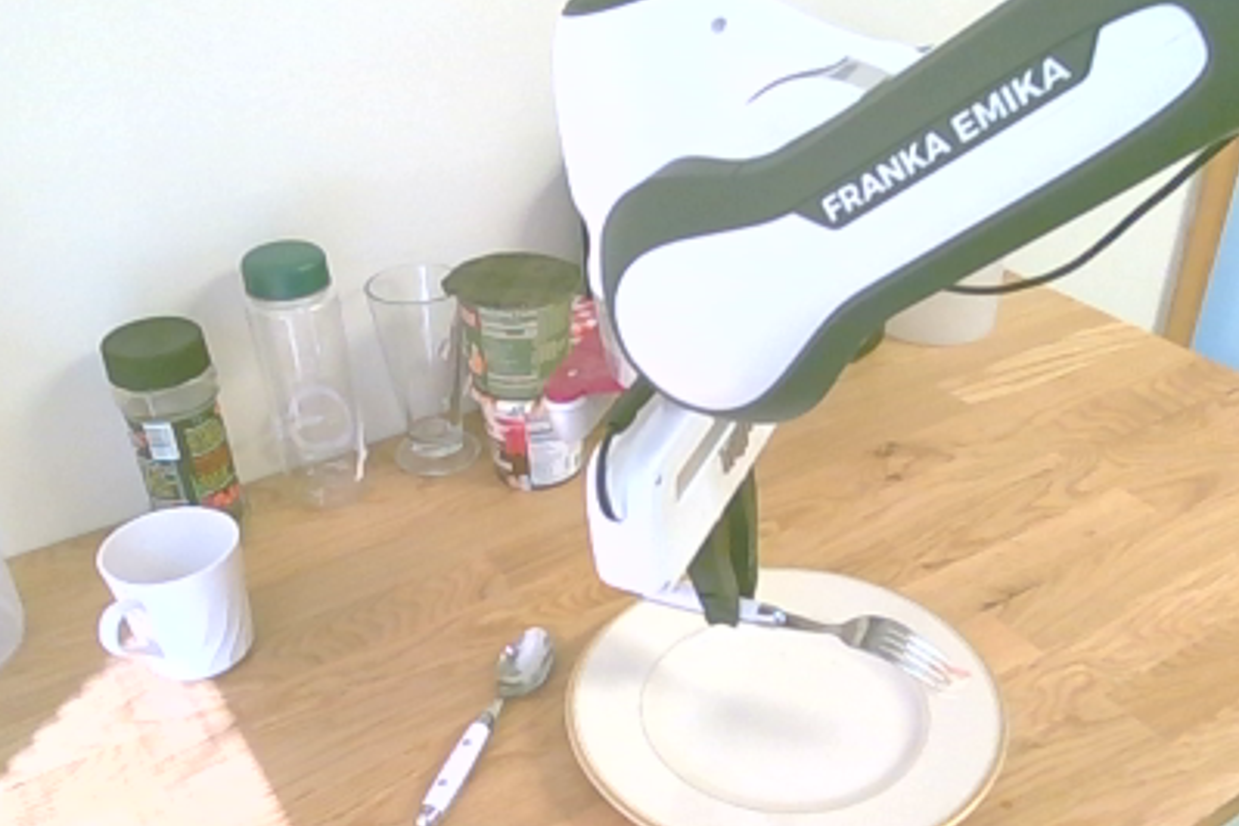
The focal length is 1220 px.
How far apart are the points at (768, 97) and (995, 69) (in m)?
0.143
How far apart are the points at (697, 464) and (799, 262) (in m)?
0.211
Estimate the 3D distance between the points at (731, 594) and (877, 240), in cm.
32.7
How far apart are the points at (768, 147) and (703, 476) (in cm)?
20.7
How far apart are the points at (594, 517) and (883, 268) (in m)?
0.219
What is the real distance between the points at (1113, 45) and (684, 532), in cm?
31.3
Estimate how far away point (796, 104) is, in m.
0.444
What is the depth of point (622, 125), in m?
0.486
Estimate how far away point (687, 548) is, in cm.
59.6
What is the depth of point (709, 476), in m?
0.604
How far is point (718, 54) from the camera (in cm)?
47.0
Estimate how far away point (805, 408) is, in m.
0.434
